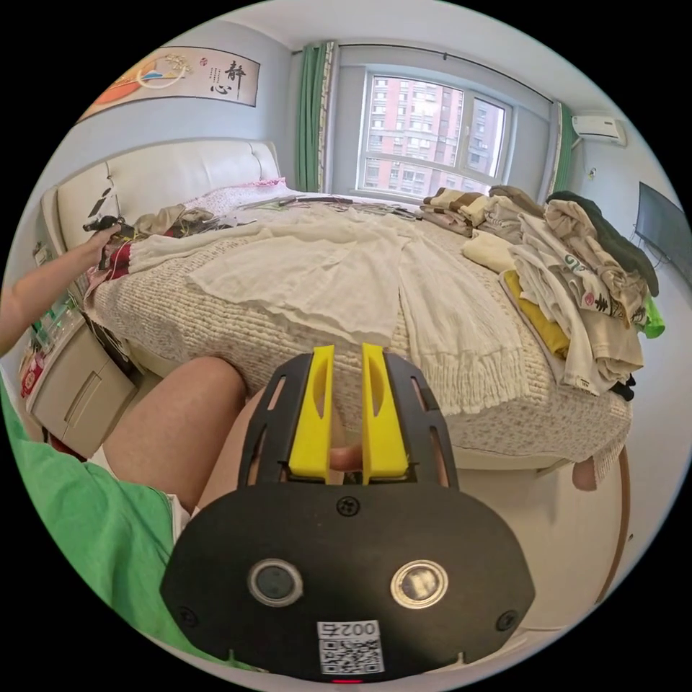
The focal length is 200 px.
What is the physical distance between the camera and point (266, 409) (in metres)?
0.08

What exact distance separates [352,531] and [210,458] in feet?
1.15

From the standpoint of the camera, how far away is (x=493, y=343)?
0.911 ft

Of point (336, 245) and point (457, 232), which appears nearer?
point (336, 245)

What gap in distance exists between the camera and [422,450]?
0.06 meters

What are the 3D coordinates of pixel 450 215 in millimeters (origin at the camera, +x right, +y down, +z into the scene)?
(585, -778, 920)

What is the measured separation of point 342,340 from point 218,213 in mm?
1539

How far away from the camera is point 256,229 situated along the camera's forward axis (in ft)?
1.89

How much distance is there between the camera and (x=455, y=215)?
901 mm

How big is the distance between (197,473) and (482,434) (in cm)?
52.8

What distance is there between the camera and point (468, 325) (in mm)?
297

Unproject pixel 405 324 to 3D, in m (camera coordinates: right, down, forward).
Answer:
(0.094, -0.045, 0.326)

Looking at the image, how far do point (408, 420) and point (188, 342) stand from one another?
477 mm

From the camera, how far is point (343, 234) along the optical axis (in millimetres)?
588

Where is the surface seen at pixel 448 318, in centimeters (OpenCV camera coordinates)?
(17.3, -5.6, 32.3)

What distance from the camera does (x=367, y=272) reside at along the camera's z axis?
442mm

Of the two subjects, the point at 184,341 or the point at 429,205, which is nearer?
the point at 184,341

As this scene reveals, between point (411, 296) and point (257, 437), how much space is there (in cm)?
37.5

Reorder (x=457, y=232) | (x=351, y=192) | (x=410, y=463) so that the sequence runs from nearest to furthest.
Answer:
(x=410, y=463) → (x=457, y=232) → (x=351, y=192)

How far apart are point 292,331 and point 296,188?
321.3 cm

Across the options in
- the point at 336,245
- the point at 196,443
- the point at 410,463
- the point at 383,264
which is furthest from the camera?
the point at 336,245

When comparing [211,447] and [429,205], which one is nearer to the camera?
[211,447]

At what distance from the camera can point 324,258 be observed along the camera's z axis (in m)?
0.49
